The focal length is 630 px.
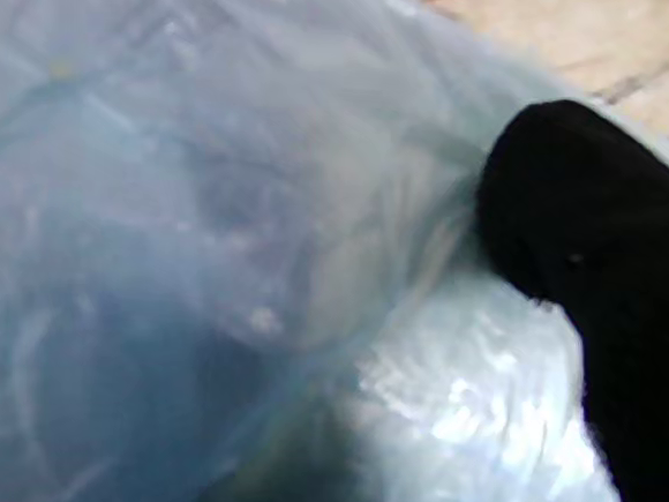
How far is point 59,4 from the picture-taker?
72mm

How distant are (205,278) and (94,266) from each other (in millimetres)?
15

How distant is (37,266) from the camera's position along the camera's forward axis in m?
0.07

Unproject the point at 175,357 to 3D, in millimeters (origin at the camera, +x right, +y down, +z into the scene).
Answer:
(-21, 14, 82)

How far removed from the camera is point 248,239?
0.276ft

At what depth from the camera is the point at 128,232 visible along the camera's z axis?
7.8cm

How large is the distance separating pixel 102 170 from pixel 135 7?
20 millimetres

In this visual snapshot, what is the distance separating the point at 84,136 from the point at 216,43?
21 millimetres

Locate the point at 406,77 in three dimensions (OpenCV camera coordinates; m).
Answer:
(0.010, -0.025, 0.095)

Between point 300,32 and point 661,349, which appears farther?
point 300,32

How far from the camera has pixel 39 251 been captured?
7.5cm

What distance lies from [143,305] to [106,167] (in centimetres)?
1.8

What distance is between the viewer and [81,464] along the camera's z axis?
0.08m

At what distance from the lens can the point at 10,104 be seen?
0.235 ft

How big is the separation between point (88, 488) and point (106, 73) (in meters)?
0.05

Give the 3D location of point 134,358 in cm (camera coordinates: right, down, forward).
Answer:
(-2.7, 1.4, 8.0)

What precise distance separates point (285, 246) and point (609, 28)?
0.07 m

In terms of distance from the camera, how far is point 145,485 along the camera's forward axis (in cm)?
8.2

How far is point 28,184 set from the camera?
0.241 ft
